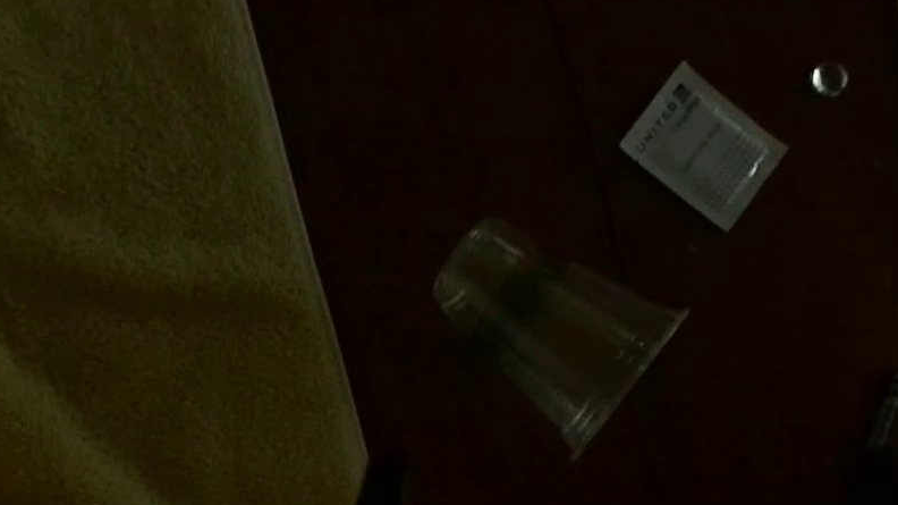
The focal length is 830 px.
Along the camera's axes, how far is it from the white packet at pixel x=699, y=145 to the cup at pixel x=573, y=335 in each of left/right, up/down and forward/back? left by 79 millimetres, down by 110 millimetres, back by 65 millimetres
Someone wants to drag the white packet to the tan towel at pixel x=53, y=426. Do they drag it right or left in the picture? left
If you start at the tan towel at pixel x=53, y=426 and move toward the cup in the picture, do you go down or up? up
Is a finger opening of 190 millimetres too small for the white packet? no
